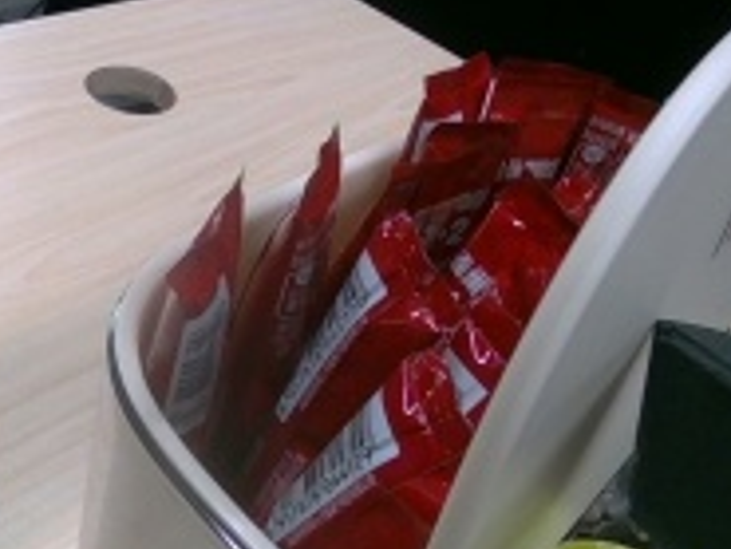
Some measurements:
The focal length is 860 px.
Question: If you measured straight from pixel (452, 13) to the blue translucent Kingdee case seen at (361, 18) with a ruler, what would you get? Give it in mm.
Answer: This photo doesn't show any blue translucent Kingdee case.

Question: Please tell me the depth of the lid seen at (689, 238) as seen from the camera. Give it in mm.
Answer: ~95 mm

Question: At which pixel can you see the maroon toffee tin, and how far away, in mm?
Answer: This image doesn't seem to have a maroon toffee tin in it.

